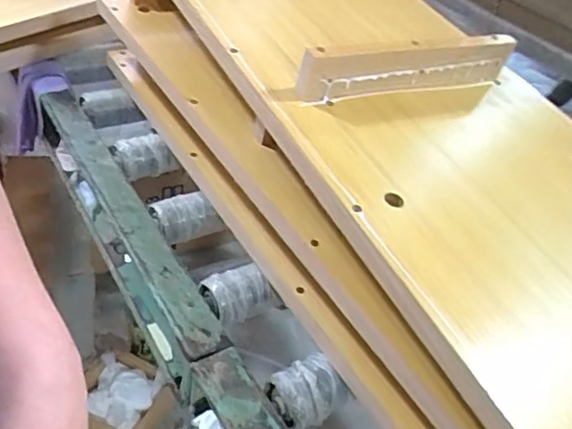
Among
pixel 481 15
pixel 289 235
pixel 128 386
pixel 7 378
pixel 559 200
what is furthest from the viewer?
pixel 481 15

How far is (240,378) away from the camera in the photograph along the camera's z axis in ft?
1.866

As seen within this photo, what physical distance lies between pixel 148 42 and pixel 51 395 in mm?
657

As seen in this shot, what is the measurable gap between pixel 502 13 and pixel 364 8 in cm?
98.1

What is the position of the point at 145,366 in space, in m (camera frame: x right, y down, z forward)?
(-0.320, 0.348, 1.277)

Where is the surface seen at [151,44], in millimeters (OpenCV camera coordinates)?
(-193, -246, 807)

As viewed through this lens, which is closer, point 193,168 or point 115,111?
point 193,168

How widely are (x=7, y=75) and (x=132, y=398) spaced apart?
27.66 inches

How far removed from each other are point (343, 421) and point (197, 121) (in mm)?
911

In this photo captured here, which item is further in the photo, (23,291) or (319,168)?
(319,168)

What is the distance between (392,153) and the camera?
0.596m

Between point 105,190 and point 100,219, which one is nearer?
point 105,190

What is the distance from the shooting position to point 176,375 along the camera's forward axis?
669 millimetres

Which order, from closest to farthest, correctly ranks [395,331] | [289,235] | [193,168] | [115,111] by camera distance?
[395,331], [289,235], [193,168], [115,111]

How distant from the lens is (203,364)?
1.887 ft

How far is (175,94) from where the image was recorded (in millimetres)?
733

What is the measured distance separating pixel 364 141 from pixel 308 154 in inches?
3.22

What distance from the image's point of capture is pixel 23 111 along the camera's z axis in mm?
986

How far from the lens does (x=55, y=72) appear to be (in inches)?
36.89

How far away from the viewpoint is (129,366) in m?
1.278

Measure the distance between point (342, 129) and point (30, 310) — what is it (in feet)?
1.355

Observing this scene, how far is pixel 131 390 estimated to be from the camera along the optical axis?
1220 mm

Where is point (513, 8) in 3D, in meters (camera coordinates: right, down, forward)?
(0.619, -0.562, 1.567)
